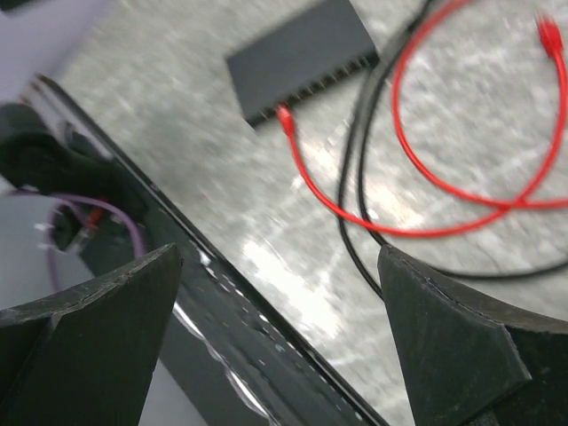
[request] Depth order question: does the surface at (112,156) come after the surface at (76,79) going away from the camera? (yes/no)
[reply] No.
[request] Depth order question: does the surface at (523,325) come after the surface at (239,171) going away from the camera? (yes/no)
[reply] No.
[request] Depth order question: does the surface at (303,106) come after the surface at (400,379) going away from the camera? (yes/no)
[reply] Yes.
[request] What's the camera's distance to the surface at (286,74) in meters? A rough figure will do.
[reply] 0.39
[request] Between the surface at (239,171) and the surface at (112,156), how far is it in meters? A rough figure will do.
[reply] 0.21
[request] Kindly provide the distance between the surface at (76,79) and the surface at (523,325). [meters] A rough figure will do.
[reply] 0.70
